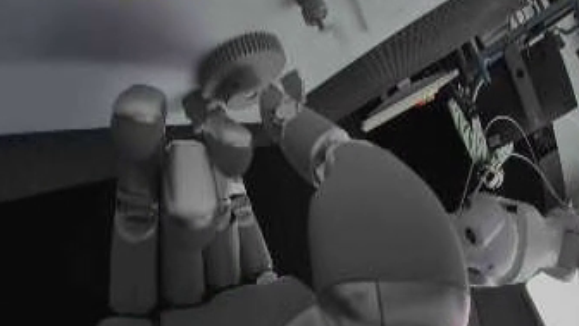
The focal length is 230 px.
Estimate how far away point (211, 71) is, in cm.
12.9
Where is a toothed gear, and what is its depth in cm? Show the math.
Position in the image: (233, 73)
Opposite edges: (202, 90), (282, 50)
Size in pixels = √((282 - 202)² + (90 - 50)²) = 89 px
Physical size ≈ 5.3 cm
Distance = focal length · physical size / size in pixels = 230 · 5.3 / 89 = 13.7 cm
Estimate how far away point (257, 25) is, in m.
0.13
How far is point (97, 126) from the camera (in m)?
0.13
